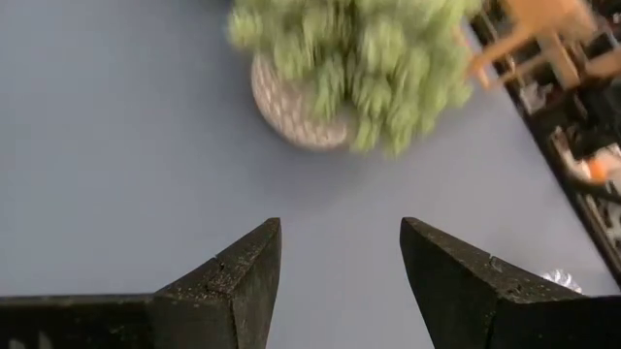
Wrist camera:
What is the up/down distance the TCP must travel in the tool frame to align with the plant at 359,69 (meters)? 0.053 m up.
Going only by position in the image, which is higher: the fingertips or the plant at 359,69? The plant at 359,69.
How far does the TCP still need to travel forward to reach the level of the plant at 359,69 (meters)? 0.068 m.
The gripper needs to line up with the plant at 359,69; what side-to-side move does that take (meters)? 0.012 m right.
